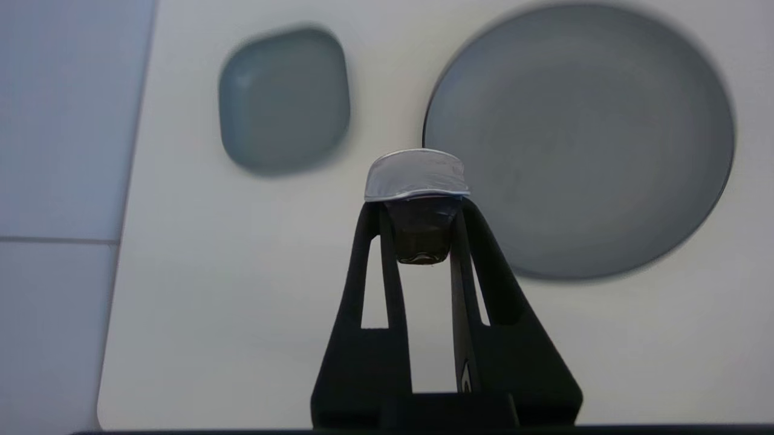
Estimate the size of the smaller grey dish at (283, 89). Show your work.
Real span ~ 13.0 cm
Edges: (274, 35), (292, 171)
Span in the image = sqrt((292 - 274)**2 + (171 - 35)**2) = 137 px
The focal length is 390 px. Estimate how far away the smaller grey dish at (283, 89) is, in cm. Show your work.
Depth = focal length * real span / span in the image = 390 * 13.0 / 137 = 37.0 cm
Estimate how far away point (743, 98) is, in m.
0.30
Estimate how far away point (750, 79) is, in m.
0.30
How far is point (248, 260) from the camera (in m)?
0.38
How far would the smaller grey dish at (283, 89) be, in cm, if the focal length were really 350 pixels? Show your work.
Depth = focal length * real span / span in the image = 350 * 13.0 / 137 = 33.2 cm
